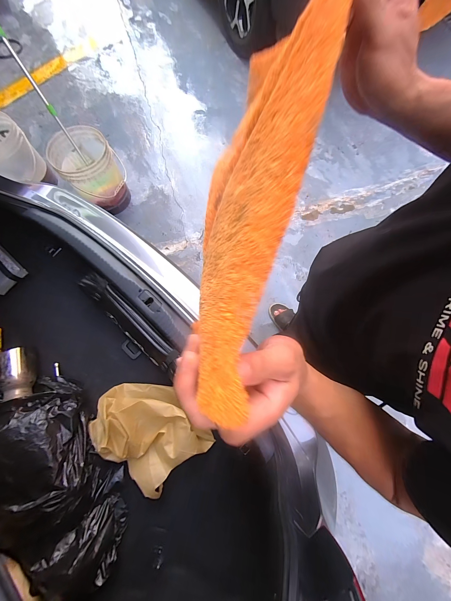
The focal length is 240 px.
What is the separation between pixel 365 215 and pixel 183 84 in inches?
63.62

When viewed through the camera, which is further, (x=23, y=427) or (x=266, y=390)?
(x=23, y=427)

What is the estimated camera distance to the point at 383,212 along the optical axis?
1.471 meters

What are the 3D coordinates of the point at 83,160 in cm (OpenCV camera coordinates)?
(-77.7, -76.3, 129.9)

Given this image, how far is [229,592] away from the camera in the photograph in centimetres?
68.8

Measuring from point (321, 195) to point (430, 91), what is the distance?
1.367 m

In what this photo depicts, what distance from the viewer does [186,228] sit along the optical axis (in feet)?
4.734

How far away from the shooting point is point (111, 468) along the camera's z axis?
0.717 meters

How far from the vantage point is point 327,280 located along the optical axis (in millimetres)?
345

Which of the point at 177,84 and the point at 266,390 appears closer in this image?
the point at 266,390

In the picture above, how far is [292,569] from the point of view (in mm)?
367

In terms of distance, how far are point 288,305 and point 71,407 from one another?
1.054 m

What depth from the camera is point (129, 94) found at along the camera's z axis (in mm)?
1698

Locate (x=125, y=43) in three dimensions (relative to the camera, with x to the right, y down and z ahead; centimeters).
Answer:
(-75.5, -194.0, 179.6)

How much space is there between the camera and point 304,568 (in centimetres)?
36.4

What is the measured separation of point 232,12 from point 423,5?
111.1 cm

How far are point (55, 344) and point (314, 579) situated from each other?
2.981 feet

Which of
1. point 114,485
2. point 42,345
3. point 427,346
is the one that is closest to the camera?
point 427,346

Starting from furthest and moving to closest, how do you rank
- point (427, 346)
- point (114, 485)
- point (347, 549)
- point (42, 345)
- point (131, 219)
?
point (131, 219), point (347, 549), point (42, 345), point (114, 485), point (427, 346)

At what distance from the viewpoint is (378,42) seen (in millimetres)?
222

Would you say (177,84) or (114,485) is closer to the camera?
(114,485)

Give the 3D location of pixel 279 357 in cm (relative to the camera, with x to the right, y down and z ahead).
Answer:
(4.2, 4.5, 18.6)

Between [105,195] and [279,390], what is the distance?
1.452m
